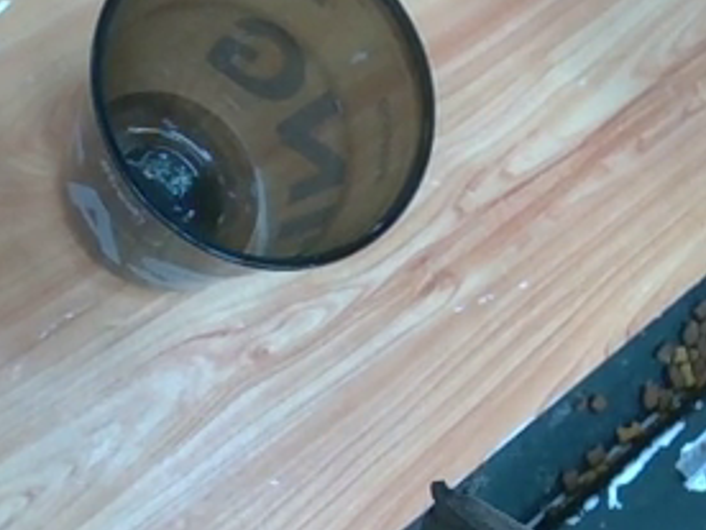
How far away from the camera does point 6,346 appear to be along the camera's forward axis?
0.319m

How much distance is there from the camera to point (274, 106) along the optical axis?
0.339m

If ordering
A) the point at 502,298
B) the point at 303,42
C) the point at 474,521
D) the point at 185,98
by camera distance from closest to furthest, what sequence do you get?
the point at 474,521, the point at 303,42, the point at 185,98, the point at 502,298

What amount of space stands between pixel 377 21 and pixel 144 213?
8.2cm

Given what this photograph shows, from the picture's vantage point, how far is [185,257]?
0.272m

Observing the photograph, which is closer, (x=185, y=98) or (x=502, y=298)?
(x=185, y=98)

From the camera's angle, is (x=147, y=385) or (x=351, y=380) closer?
(x=147, y=385)

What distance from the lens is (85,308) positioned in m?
0.334

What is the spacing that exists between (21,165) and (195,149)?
5.5 centimetres

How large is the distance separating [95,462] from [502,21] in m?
0.223

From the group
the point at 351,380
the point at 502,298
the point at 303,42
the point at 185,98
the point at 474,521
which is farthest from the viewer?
the point at 502,298

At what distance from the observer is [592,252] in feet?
1.401

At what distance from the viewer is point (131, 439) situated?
1.086ft

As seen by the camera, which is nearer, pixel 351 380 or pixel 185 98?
pixel 185 98

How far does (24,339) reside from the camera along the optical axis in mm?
322

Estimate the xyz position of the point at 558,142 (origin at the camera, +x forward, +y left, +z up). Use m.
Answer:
(0.432, -0.071, 0.043)

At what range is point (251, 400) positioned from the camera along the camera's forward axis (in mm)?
353

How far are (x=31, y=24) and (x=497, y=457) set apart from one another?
0.707ft

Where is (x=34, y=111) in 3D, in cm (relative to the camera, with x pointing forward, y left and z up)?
(34.1, 10.0, 4.9)

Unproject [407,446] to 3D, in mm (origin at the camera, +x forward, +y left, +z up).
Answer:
(375, -17, -61)

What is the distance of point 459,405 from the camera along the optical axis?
1.271 feet

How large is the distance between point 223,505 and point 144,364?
0.051 meters

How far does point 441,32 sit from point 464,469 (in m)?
0.155
